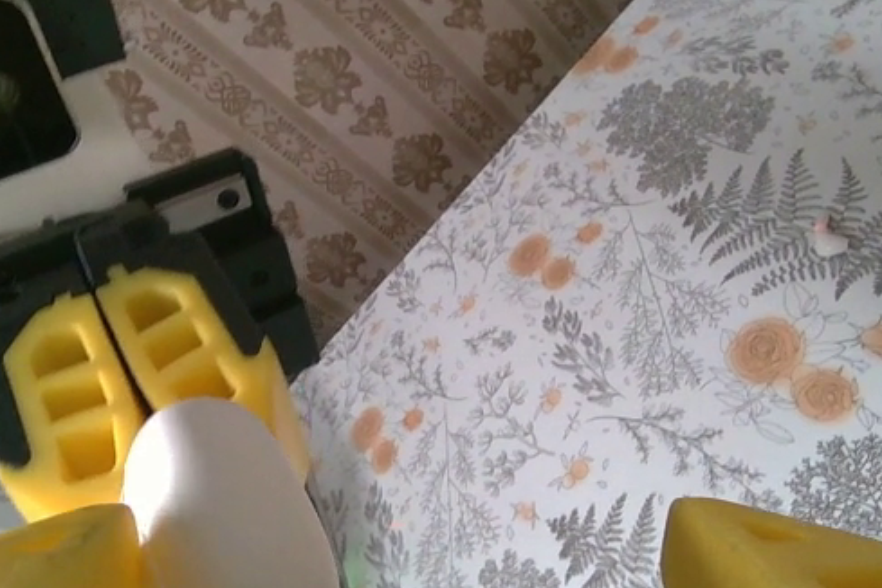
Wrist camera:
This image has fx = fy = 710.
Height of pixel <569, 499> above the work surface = 0 mm
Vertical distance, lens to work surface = 368 mm
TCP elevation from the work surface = 301 mm
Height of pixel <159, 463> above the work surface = 328 mm
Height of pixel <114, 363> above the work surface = 325 mm
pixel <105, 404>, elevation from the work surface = 323 mm
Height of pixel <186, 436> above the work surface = 327 mm
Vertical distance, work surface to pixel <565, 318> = 0 mm
